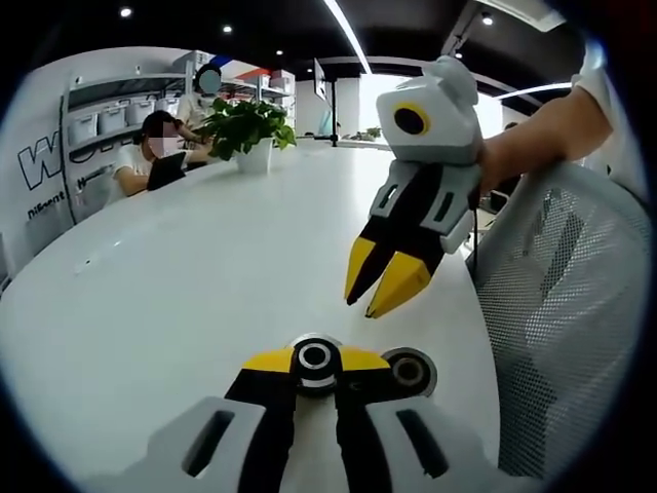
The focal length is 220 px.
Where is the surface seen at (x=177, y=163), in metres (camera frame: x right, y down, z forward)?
(-0.676, -0.397, 0.779)

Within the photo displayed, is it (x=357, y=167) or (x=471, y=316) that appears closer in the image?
(x=471, y=316)

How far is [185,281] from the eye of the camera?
20.6cm

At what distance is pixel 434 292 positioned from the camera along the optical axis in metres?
0.197

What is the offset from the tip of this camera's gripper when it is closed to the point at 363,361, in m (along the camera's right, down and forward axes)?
(0.016, -0.007, -0.025)

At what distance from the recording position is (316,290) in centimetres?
20.3

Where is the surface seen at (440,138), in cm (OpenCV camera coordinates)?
(8.1, -7.6, 11.8)

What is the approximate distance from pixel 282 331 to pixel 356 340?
58mm

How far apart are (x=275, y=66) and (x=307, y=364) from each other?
561.7 cm

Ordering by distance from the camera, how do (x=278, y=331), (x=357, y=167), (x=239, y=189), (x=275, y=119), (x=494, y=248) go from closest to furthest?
1. (x=278, y=331)
2. (x=494, y=248)
3. (x=239, y=189)
4. (x=275, y=119)
5. (x=357, y=167)

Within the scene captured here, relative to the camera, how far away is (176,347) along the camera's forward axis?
133 millimetres

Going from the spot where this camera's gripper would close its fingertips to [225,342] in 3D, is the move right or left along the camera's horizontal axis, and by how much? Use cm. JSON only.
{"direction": "left", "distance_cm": 8.0}

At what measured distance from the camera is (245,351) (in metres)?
0.140

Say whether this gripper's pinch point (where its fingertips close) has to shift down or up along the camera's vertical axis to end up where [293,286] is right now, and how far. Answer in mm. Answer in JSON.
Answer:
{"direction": "up", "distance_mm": 23}

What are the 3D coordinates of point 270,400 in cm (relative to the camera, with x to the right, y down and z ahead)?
(-1.8, 5.2, 6.0)

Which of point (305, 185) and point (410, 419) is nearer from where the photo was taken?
point (410, 419)

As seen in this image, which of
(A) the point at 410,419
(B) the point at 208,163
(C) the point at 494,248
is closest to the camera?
(A) the point at 410,419

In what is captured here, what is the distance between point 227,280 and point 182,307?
0.058m

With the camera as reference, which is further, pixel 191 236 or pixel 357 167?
pixel 357 167

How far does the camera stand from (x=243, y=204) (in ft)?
1.383

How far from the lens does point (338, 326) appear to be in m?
0.166

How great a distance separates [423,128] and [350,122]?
578.0 cm

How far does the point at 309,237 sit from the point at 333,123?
6.410 feet

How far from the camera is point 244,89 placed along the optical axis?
9.013 ft

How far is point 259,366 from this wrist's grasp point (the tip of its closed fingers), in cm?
4.6

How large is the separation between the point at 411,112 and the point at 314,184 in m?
0.450

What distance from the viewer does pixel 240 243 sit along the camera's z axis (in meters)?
0.280
